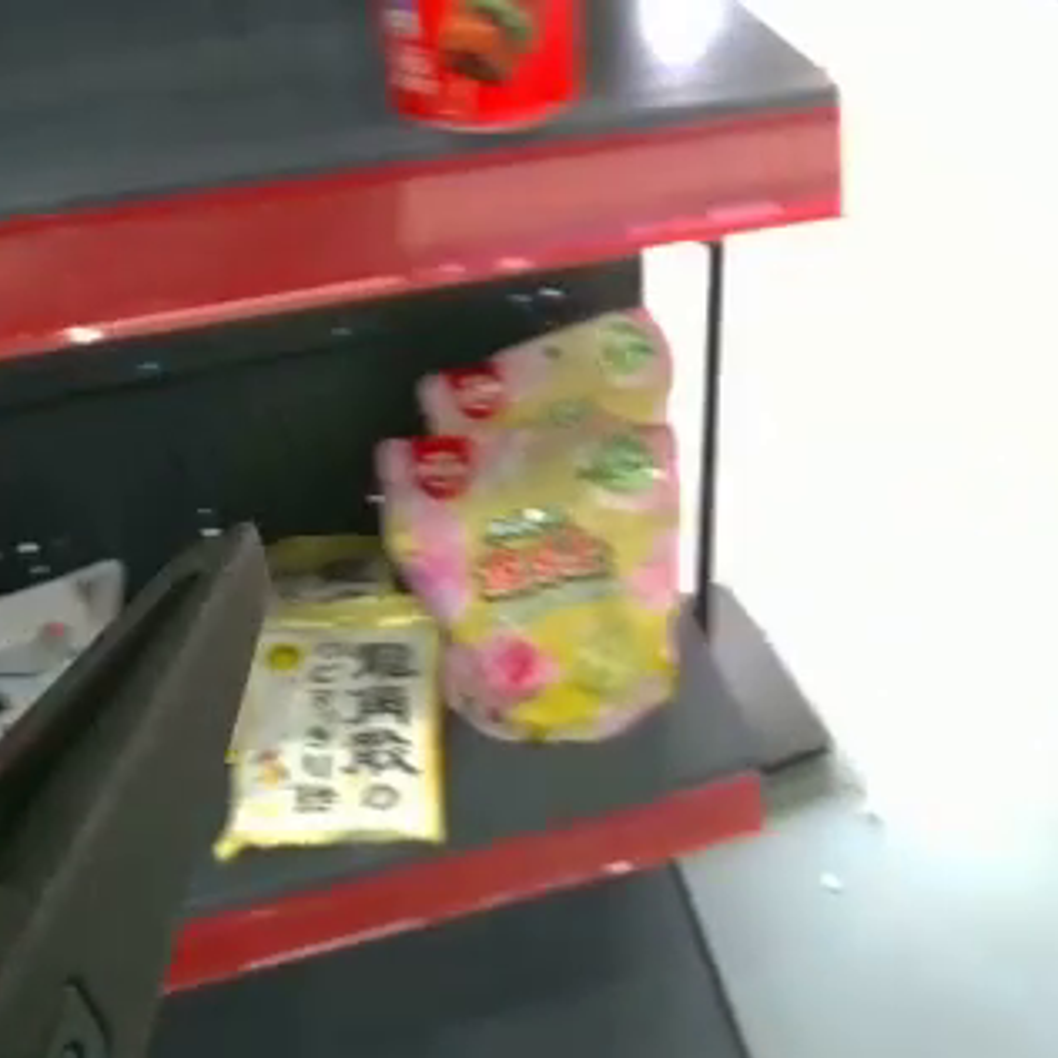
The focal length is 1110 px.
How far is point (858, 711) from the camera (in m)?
1.39
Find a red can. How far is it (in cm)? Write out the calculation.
Location: (453, 95)
Endpoints: (390, 65), (577, 65)
Apparent size = 577 − 390 = 187 px
Actual size ≈ 6.2 cm
Distance from the camera = focal length × actual size / apparent size = 1110 × 6.2 / 187 = 36.8 cm
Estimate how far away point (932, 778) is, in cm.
132.5
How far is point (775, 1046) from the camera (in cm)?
110.5
